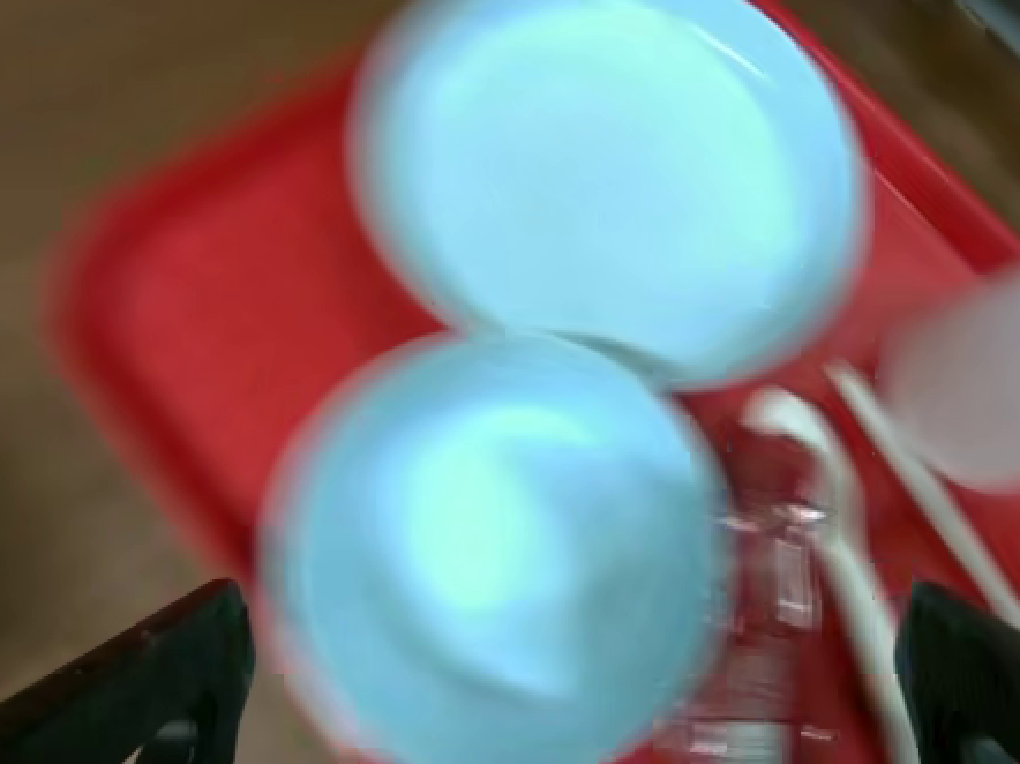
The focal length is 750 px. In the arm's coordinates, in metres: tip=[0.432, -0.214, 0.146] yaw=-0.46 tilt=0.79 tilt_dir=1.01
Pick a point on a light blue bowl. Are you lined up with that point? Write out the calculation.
Light blue bowl: at (499, 545)
Going straight down, the gripper lands at: (526, 613)
Offset right in the picture ≈ -0.010 m
Offset up in the picture ≈ 0.020 m
Picture right, in the arm's axes = (cos(yaw), sin(yaw)) = (cos(-0.46), sin(-0.46)) = (0.896, -0.444)
Picture up, in the arm's axes = (-sin(yaw), cos(yaw)) = (0.444, 0.896)
Move = offset right × picture right + offset up × picture up = -0.010 × (0.896, -0.444) + 0.020 × (0.444, 0.896) = (0.000, 0.022) m
Goal = tip + move = (0.432, -0.214) + (0.000, 0.022) = (0.432, -0.192) m
Distance to move = √(0.000² + 0.022²) = 0.022 m
Lined up (within 0.02 m)? 0.022 ≥ 0.02, so no
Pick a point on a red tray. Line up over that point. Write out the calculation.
Red tray: at (141, 328)
Going straight down, the gripper lands at: (526, 613)
Offset right in the picture ≈ -0.132 m
Offset up in the picture ≈ 0.088 m
Picture right, in the arm's axes = (cos(yaw), sin(yaw)) = (cos(-0.46), sin(-0.46)) = (0.896, -0.444)
Picture up, in the arm's axes = (-sin(yaw), cos(yaw)) = (0.444, 0.896)
Move = offset right × picture right + offset up × picture up = -0.132 × (0.896, -0.444) + 0.088 × (0.444, 0.896) = (-0.079, 0.137) m
Goal = tip + move = (0.432, -0.214) + (-0.079, 0.137) = (0.353, -0.077) m
Distance to move = √((-0.079)² + 0.137²) = 0.158 m
Lined up before moving (within 0.02 m)? 0.158 ≥ 0.02, so no
